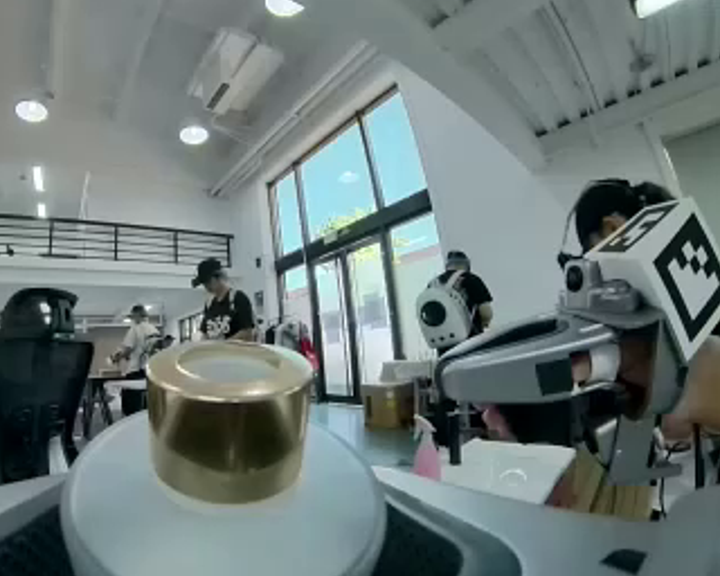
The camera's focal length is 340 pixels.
1. Work out how far point <372, 178> is from the camera's viewpoint. Roughly is fine.
16 ft
2. Work out how far point <338, 370> is from the camera's viewpoint. Roughly is fine.
17 ft
3. Work out how far point <460, 52> is from the camera's viewpoint. Roughly is fine.
6 ft
